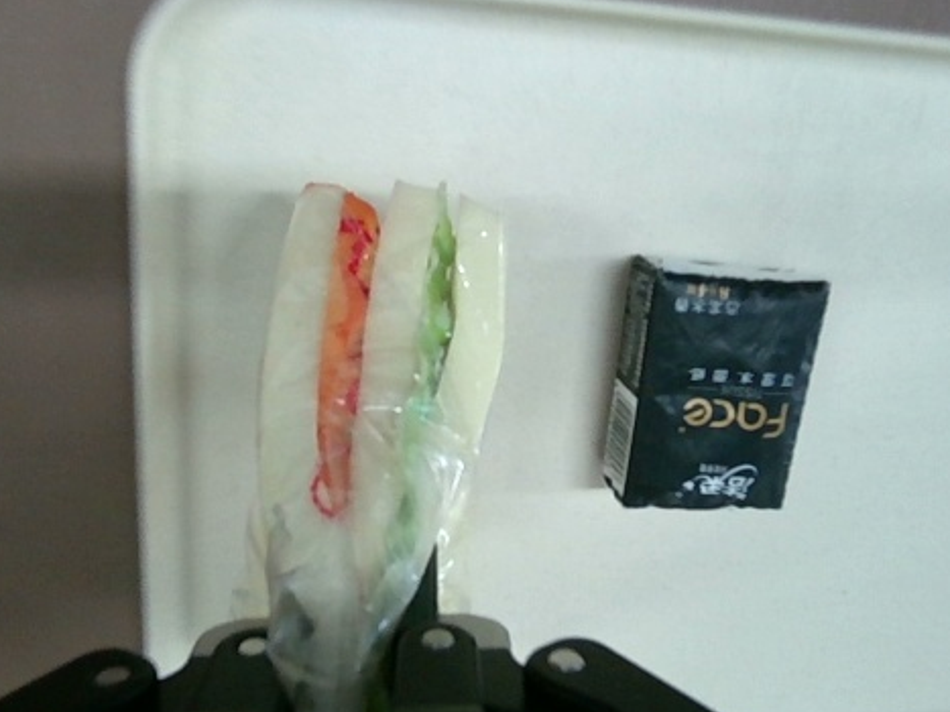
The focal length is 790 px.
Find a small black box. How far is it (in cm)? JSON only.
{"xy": [719, 338], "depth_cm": 22.7}
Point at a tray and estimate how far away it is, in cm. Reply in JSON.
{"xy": [904, 623], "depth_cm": 29.9}
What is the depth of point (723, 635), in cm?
28.9
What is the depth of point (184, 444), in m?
0.242
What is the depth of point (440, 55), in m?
0.224
